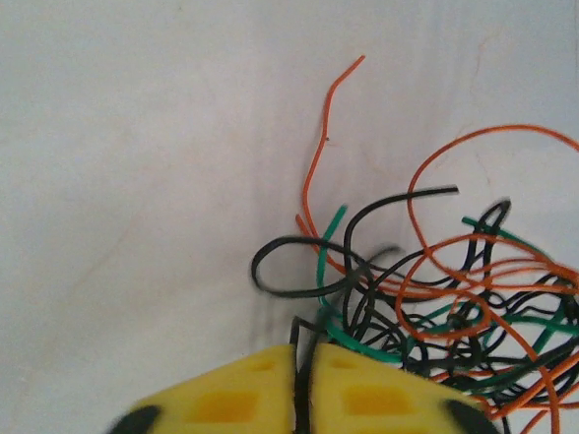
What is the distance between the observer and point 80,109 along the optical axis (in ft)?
0.41

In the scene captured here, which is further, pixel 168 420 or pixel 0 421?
pixel 0 421

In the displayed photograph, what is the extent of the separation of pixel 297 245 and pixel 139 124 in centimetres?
7.5

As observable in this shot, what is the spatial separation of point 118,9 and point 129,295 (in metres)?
0.10

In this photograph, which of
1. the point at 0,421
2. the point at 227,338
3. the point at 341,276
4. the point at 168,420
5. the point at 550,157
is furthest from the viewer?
the point at 550,157

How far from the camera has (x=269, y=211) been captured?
0.15 meters

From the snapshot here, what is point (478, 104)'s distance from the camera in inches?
8.48

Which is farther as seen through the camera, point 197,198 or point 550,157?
point 550,157

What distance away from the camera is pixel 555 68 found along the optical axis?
253 millimetres

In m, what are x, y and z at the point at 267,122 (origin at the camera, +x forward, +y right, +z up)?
(0.156, -0.009, 0.038)

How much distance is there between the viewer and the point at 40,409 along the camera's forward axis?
0.12 m

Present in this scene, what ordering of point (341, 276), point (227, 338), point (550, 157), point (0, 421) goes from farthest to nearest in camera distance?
point (550, 157) → point (341, 276) → point (227, 338) → point (0, 421)

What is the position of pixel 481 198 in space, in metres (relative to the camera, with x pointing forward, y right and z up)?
(0.214, 0.107, 0.010)

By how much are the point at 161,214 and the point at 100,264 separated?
25mm

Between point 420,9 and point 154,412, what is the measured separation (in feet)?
0.70

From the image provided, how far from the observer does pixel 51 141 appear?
122 millimetres

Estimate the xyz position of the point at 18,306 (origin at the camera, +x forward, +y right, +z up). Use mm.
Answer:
(116, -82, -27)

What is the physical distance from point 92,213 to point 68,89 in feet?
0.13

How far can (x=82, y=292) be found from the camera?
124mm

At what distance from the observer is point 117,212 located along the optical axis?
5.11 inches

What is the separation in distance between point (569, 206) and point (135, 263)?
274mm

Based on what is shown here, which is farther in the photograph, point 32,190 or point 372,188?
point 372,188

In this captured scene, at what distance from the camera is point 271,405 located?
6.4cm
